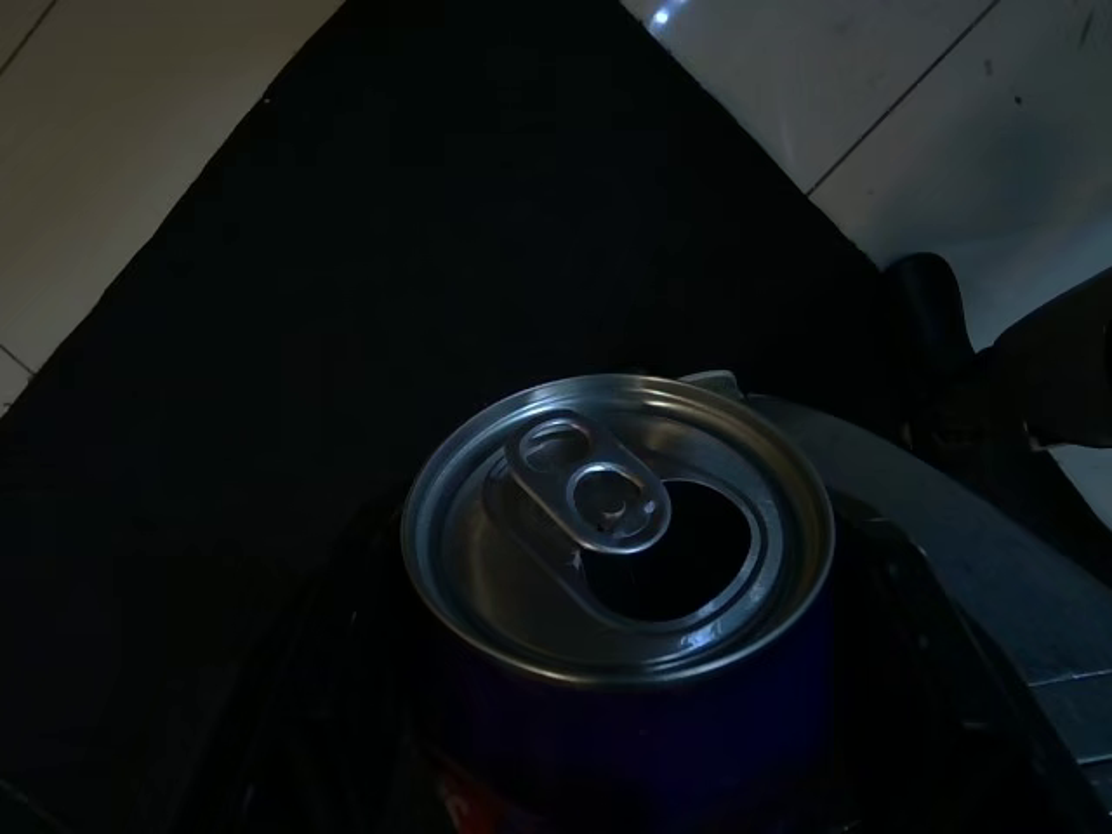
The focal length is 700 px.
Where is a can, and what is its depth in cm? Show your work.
Location: (619, 539)
Edges: (424, 603), (827, 603)
Size in the image = 827 - 424 = 403 px
Physical size ≈ 4.4 cm
Depth = focal length × physical size / size in the image = 700 × 4.4 / 403 = 7.6 cm
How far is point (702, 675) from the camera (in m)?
0.07
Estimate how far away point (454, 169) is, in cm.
55.8
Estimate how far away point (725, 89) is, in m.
0.56
